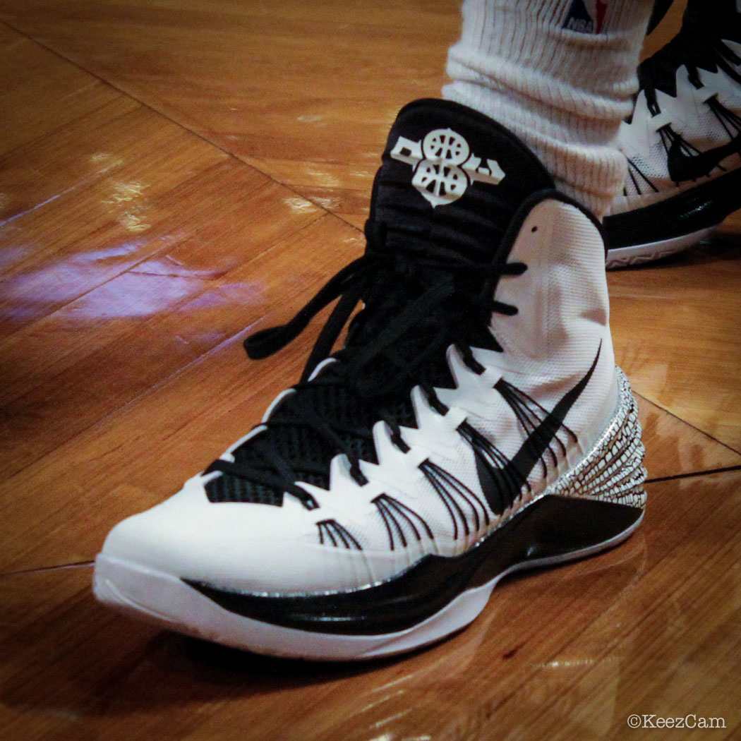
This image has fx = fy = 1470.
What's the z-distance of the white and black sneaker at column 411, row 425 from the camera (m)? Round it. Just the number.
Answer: 0.73
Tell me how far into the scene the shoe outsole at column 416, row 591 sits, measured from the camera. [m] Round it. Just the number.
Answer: 0.72
